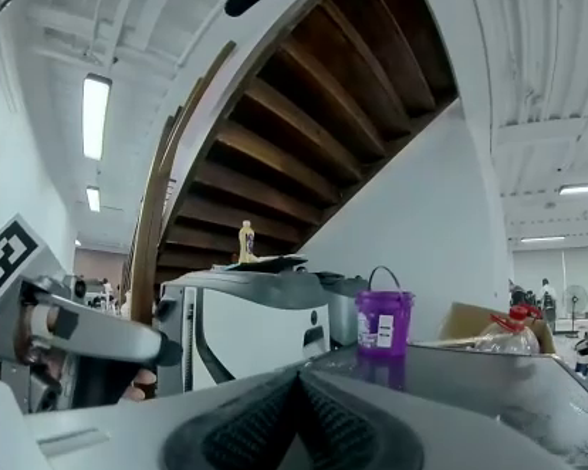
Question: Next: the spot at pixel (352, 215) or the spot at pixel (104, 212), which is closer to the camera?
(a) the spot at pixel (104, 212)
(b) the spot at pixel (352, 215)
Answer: b

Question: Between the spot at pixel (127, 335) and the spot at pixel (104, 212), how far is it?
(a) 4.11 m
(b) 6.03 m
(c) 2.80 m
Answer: b

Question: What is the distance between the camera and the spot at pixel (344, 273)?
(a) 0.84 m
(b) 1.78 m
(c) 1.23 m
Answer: b

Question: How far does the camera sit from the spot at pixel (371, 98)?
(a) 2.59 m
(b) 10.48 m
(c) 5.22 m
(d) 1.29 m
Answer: d

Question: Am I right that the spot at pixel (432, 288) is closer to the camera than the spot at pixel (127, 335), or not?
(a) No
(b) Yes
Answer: a

